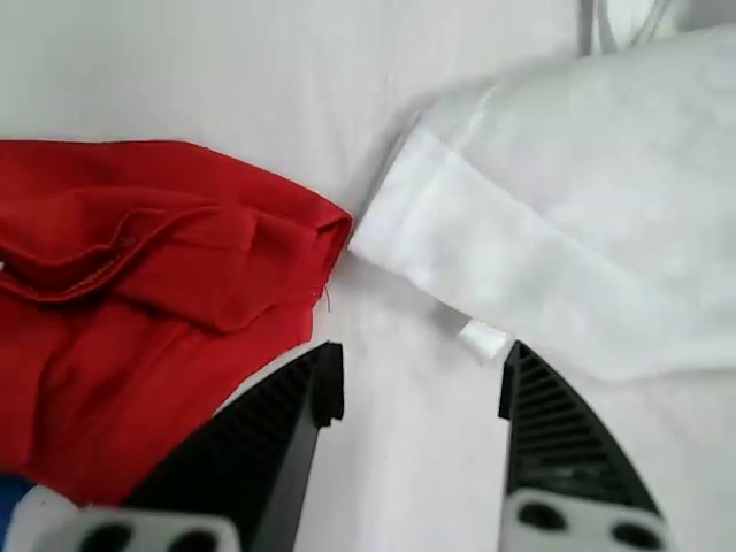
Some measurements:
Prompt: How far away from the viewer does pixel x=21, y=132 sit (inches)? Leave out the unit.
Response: 8.7

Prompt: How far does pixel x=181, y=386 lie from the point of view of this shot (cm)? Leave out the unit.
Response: 18.6

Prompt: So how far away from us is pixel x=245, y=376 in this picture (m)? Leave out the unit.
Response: 0.186

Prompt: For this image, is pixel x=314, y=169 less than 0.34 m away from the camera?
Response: Yes

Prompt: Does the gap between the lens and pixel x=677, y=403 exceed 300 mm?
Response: No

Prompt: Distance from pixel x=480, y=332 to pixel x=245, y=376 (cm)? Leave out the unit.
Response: 8.6

